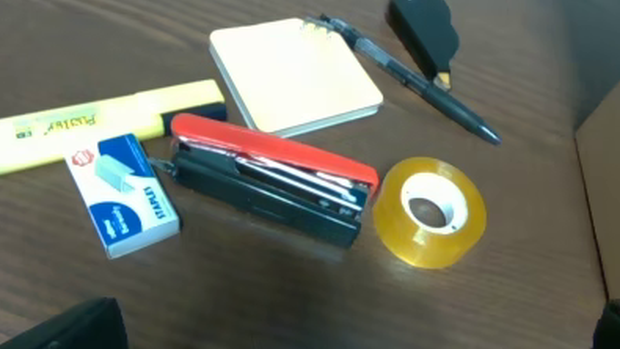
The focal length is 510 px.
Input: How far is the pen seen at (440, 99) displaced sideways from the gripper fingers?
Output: Roughly 0.05 meters to the right for the pen seen at (440, 99).
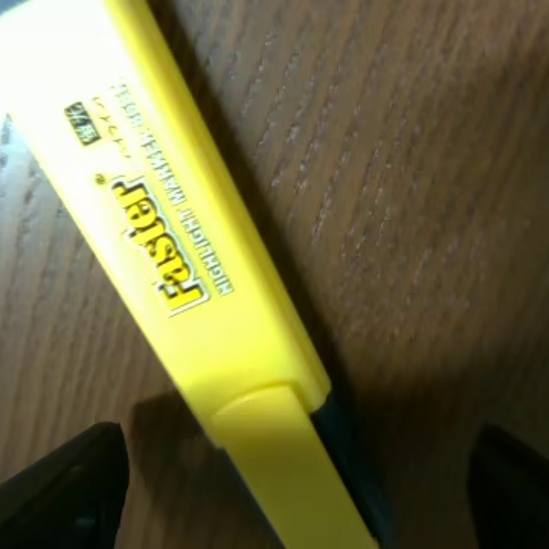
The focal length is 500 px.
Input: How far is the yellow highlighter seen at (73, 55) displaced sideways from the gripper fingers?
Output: Roughly 0.03 meters to the left for the yellow highlighter seen at (73, 55).
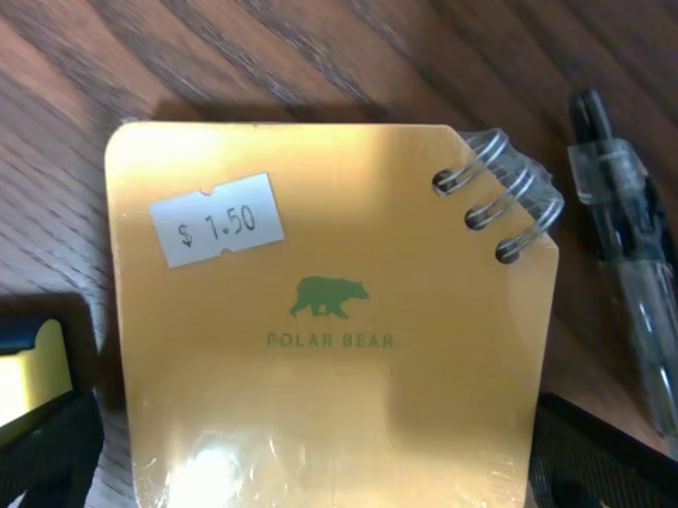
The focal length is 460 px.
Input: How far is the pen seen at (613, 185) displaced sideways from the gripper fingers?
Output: Roughly 0.06 meters to the right for the pen seen at (613, 185).
